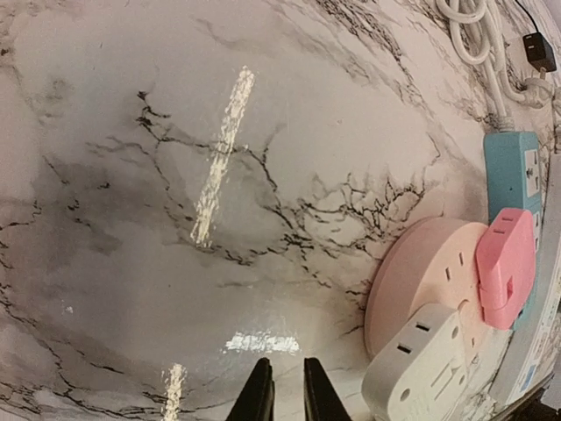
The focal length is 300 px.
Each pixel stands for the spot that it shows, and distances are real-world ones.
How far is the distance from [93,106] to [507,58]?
13.00 inches

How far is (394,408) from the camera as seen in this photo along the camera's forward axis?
9.2cm

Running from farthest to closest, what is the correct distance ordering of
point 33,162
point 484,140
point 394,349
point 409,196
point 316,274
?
point 484,140 > point 409,196 > point 316,274 > point 394,349 > point 33,162

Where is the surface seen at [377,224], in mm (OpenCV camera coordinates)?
(45, 4, 141)

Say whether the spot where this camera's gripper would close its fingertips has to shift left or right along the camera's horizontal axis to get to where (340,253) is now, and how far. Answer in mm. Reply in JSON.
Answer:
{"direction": "right", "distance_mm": 24}

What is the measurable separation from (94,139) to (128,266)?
4.8 cm

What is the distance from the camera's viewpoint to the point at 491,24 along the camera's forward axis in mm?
141

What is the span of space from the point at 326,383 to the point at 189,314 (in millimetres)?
59

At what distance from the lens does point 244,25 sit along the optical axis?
105 millimetres

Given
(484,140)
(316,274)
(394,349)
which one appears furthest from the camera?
(484,140)

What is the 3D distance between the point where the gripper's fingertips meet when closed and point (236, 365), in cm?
3.4

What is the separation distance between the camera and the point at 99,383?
92 mm

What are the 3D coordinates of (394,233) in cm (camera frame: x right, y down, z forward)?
(5.6, 0.9, 14.6)

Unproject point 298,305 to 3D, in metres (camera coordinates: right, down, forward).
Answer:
(0.005, 0.039, 0.126)

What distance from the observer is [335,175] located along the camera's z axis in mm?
129

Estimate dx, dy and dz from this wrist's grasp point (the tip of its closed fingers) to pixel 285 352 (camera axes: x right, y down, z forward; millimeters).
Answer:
(-1, 9, 33)

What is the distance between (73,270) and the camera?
0.087 metres

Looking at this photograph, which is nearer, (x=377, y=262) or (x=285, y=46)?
(x=285, y=46)

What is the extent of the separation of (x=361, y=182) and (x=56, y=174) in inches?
5.03

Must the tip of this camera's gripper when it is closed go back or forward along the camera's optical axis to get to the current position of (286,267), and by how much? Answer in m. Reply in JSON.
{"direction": "forward", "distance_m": 0.029}

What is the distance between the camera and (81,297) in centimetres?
8.9

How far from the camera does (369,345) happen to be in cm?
13.9

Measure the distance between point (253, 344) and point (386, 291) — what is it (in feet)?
0.213

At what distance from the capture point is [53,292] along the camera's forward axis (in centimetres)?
8.4

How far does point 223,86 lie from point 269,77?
2.0 centimetres

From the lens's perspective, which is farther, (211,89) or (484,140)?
(484,140)

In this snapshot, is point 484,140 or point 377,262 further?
point 484,140
